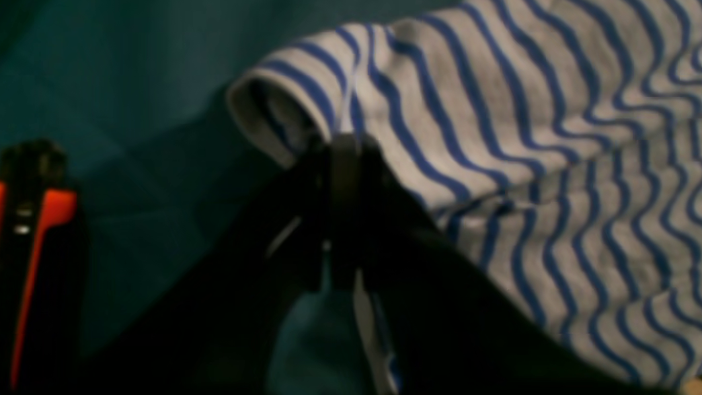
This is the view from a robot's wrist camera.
In this image, the depth of pixel (349, 313) is roughly 17.5 cm.
Pixel (167, 177) has a depth from the camera of 15.3 cm.
In this image, the depth of pixel (336, 311) is roughly 17.4 cm.
Straight-line distance, pixel (336, 311) to pixel (349, 313): 0.7 cm.
The depth at pixel (512, 205) is 17.5 cm.
From the lens, pixel (145, 1) is about 14.3 cm away.
A straight line from pixel (167, 177) to pixel (145, 1) would be 7.2 cm long.
